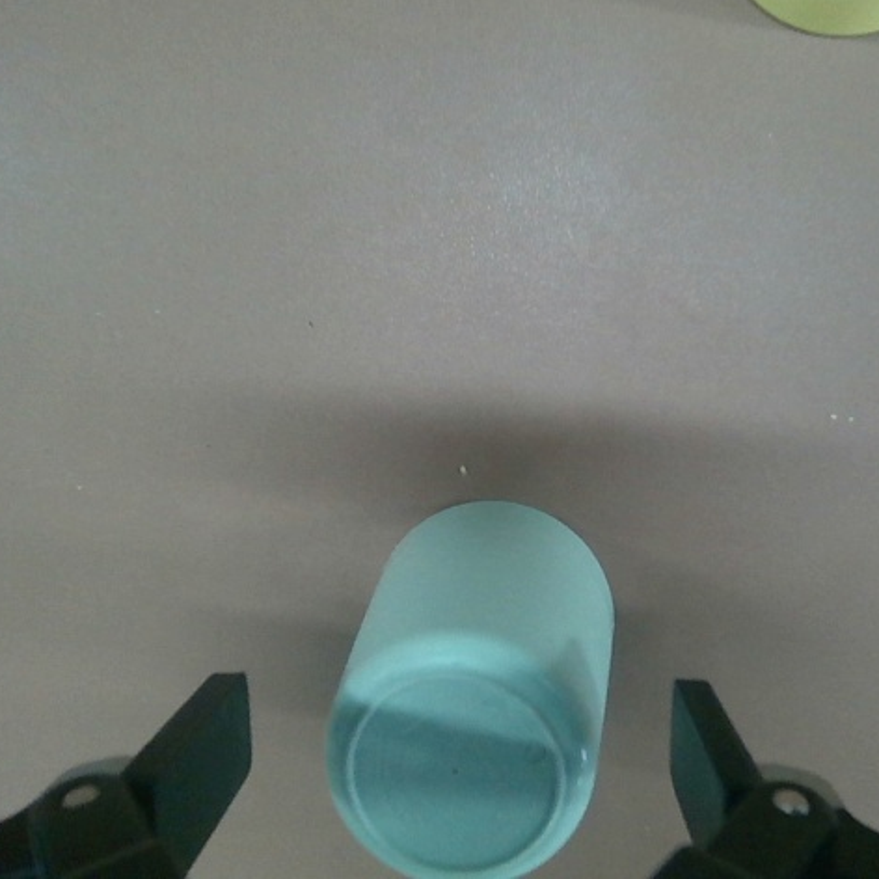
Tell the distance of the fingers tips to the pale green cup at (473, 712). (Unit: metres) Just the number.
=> 0.02
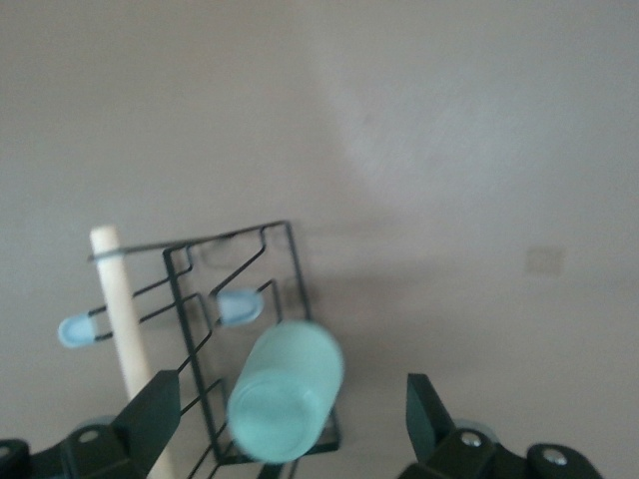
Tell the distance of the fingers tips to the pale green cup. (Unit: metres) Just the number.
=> 0.06
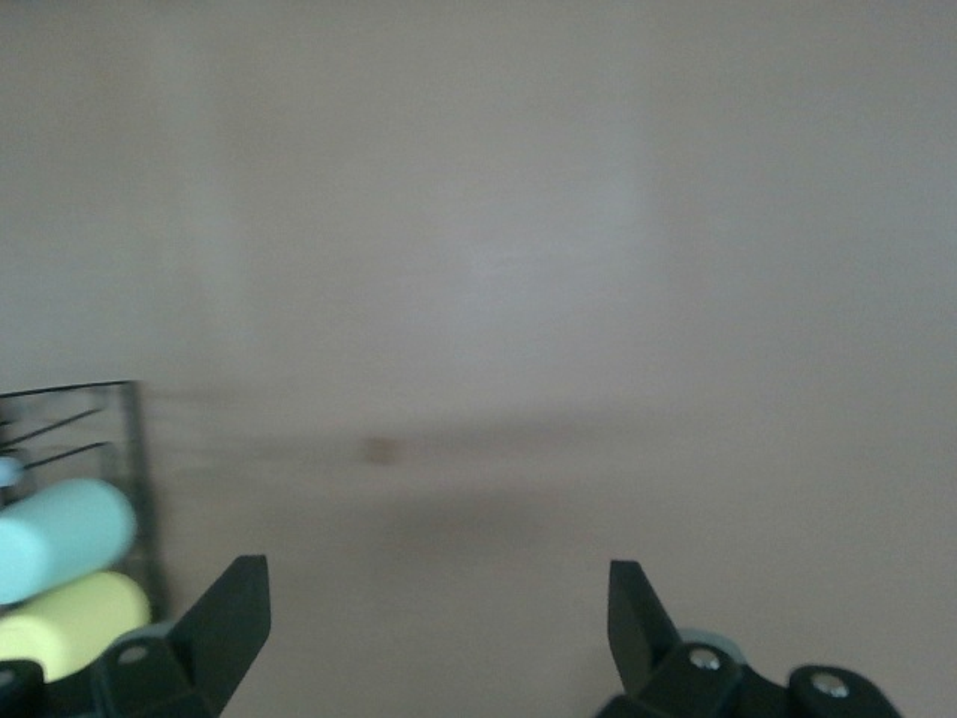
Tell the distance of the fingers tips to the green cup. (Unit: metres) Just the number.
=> 0.36
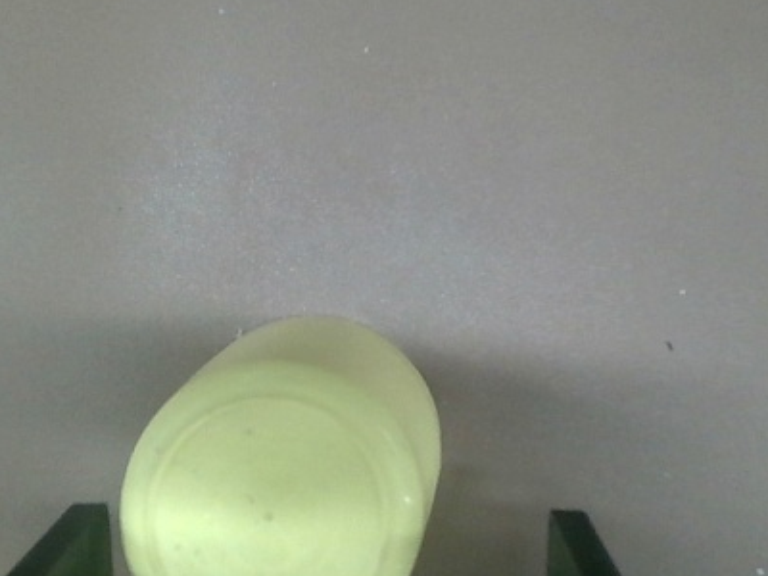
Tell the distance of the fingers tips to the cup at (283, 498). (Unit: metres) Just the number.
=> 0.04
